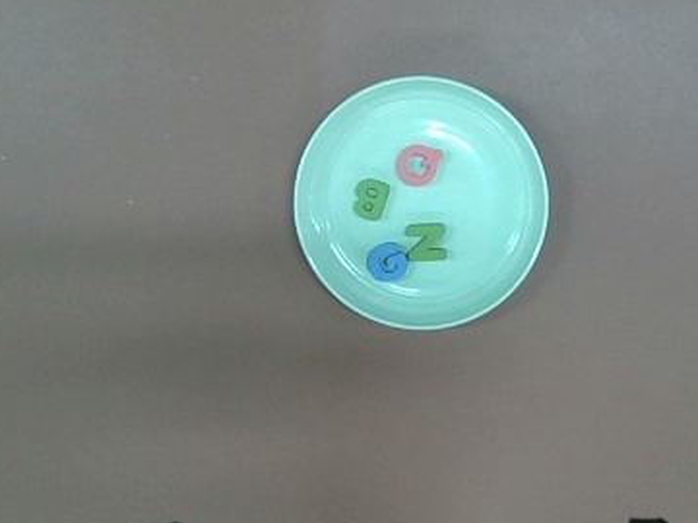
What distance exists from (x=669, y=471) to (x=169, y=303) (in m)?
0.45

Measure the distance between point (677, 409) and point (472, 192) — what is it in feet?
0.84

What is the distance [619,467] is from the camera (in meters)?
0.62

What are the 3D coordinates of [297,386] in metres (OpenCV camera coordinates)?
(-0.042, 0.106, 0.649)

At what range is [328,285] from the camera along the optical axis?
60.3 cm

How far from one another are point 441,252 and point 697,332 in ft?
0.73

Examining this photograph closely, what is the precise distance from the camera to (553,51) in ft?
1.87

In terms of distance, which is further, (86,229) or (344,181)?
(86,229)

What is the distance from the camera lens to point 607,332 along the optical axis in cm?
60.2

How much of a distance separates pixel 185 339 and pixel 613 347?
0.36 metres

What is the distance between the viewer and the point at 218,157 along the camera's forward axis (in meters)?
0.62

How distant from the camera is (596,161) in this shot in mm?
580

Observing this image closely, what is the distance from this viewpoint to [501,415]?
628 millimetres

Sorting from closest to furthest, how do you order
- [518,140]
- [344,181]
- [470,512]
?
[518,140] → [344,181] → [470,512]

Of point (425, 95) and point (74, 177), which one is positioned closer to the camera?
point (425, 95)

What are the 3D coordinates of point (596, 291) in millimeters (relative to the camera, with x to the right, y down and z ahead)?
(203, 25, 597)

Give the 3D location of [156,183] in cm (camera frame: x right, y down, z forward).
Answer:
(-15.4, -6.4, 63.6)

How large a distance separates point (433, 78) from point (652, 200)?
0.660ft

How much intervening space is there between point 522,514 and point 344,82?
0.40 m

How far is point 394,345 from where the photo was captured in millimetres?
631

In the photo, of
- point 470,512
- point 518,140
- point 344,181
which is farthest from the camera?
point 470,512

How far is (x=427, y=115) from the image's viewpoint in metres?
0.59
